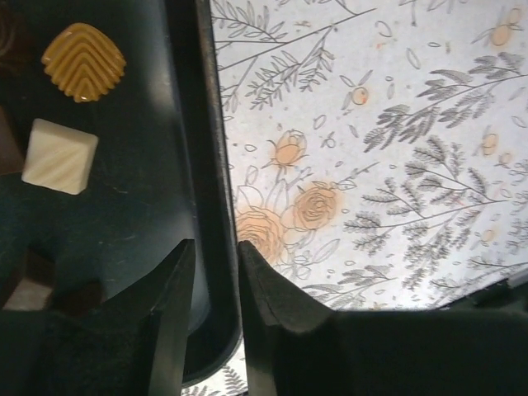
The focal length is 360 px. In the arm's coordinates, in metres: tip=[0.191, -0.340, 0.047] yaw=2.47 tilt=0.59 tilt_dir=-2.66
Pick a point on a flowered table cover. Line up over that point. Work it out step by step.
Flowered table cover: at (407, 165)
Spot straight below the gripper: (198, 214)
Offset right in the image ≈ 0.126 m
Offset up in the image ≈ 0.018 m
Image right, in the arm's axes = (cos(yaw), sin(yaw)) = (cos(2.47), sin(2.47)) = (-0.783, 0.622)
Image up, in the arm's axes = (-sin(yaw), cos(yaw)) = (-0.622, -0.783)
Move = offset right × image right + offset up × image up = 0.126 × (-0.783, 0.622) + 0.018 × (-0.622, -0.783) = (-0.110, 0.064) m
Goal = tip + move = (0.191, -0.340) + (-0.110, 0.064) = (0.081, -0.276) m
Length of the move = √((-0.110)² + 0.064²) = 0.127 m
Already lined up (within 0.02 m)? 0.127 ≥ 0.02, so no
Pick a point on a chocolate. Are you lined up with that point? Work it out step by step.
Chocolate: at (58, 156)
Spot straight below the gripper: (198, 214)
Offset right in the image ≈ -0.061 m
Offset up in the image ≈ 0.037 m
Image right, in the arm's axes = (cos(yaw), sin(yaw)) = (cos(2.47), sin(2.47)) = (-0.783, 0.622)
Image up, in the arm's axes = (-sin(yaw), cos(yaw)) = (-0.622, -0.783)
Move = offset right × image right + offset up × image up = -0.061 × (-0.783, 0.622) + 0.037 × (-0.622, -0.783) = (0.025, -0.067) m
Goal = tip + move = (0.191, -0.340) + (0.025, -0.067) = (0.216, -0.407) m
Length of the move = √(0.025² + (-0.067)²) = 0.072 m
Lined up (within 0.02 m)? 0.072 ≥ 0.02, so no
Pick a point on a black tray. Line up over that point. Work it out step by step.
Black tray: at (196, 165)
Spot straight below the gripper: (198, 214)
Offset right in the image ≈ -0.001 m
Offset up in the image ≈ 0.026 m
Image right, in the arm's axes = (cos(yaw), sin(yaw)) = (cos(2.47), sin(2.47)) = (-0.783, 0.622)
Image up, in the arm's axes = (-sin(yaw), cos(yaw)) = (-0.622, -0.783)
Move = offset right × image right + offset up × image up = -0.001 × (-0.783, 0.622) + 0.026 × (-0.622, -0.783) = (-0.015, -0.021) m
Goal = tip + move = (0.191, -0.340) + (-0.015, -0.021) = (0.176, -0.361) m
Length of the move = √((-0.015)² + (-0.021)²) = 0.026 m
Already lined up (within 0.02 m)? 0.026 ≥ 0.02, so no
